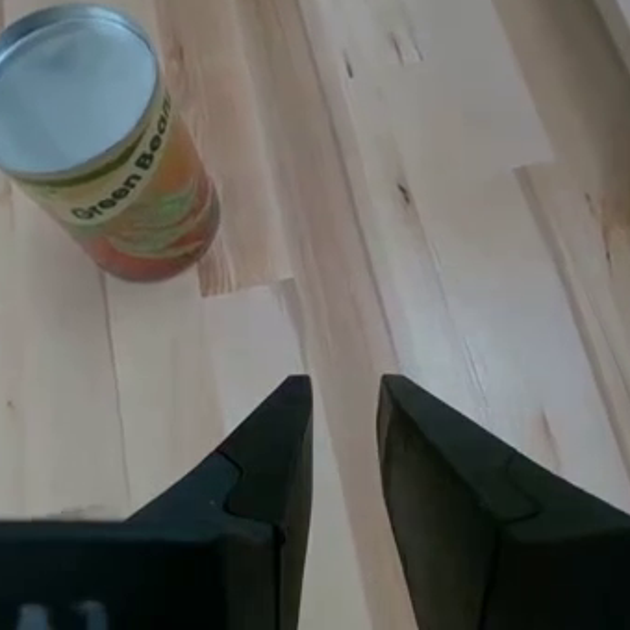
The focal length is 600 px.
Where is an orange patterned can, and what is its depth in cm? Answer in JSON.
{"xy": [71, 119], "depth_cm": 19.3}
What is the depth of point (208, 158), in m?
0.298
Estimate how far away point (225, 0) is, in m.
0.329
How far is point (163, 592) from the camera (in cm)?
3.5
